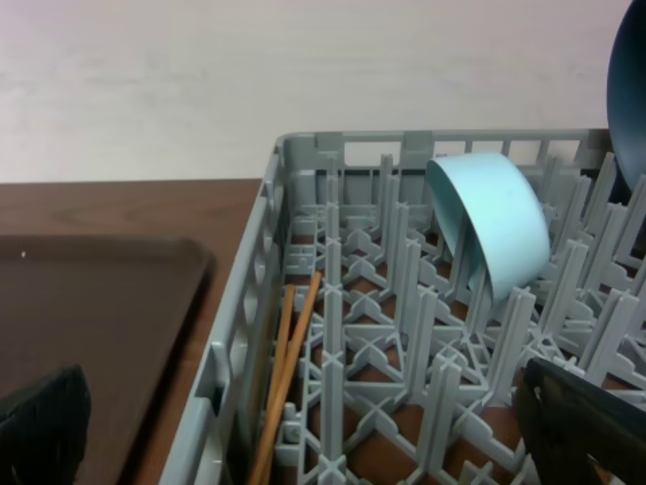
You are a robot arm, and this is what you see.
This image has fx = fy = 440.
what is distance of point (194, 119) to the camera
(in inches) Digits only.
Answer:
22.6
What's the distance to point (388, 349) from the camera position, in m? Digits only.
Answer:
0.324
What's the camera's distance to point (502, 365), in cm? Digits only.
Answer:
27.3
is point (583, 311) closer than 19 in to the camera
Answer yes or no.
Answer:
yes
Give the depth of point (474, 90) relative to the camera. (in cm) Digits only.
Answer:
56.5
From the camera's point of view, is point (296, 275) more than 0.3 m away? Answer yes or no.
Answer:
yes
